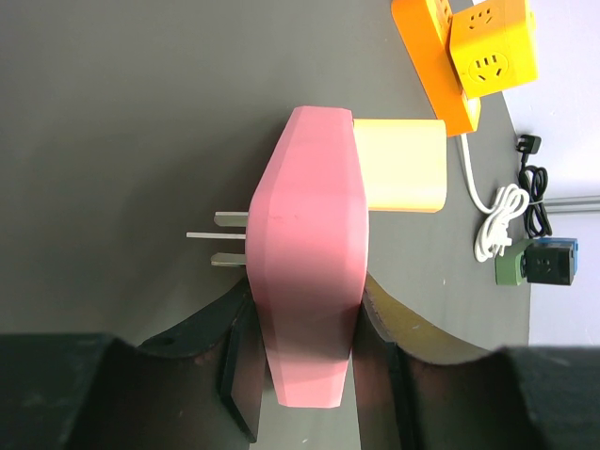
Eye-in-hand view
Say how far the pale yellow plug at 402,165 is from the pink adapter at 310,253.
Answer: About 0.091 m, straight-line.
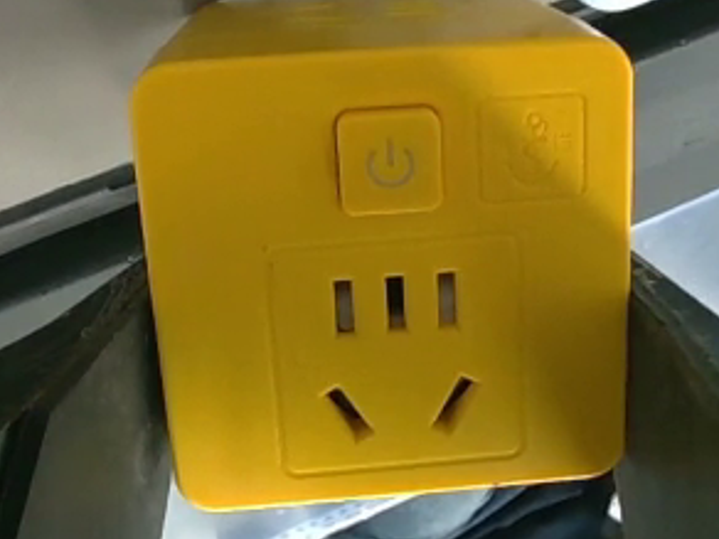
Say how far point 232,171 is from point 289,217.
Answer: About 0.009 m, straight-line.
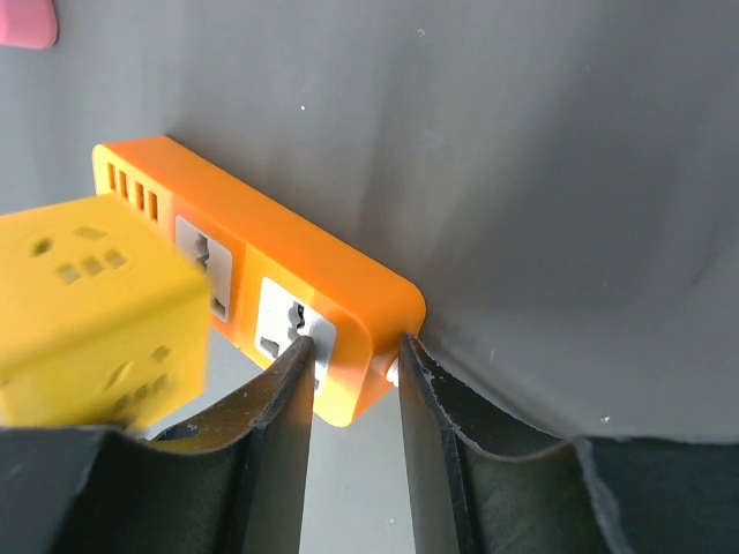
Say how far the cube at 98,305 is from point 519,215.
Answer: About 0.116 m, straight-line.
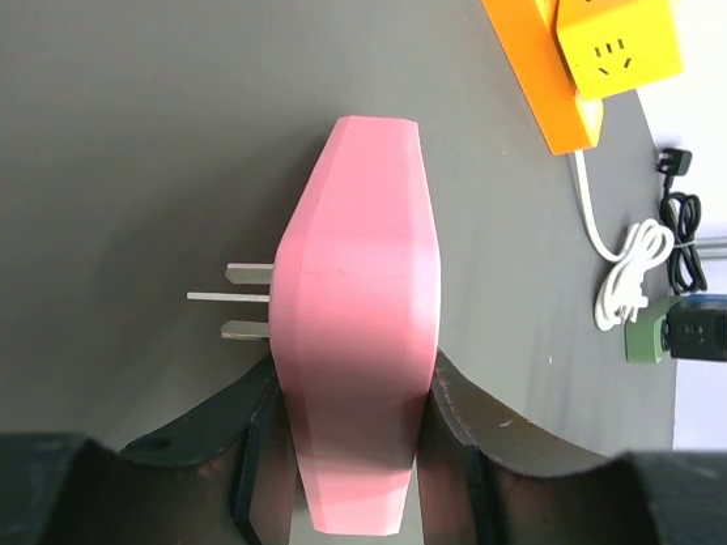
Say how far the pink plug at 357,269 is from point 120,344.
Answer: About 0.084 m, straight-line.
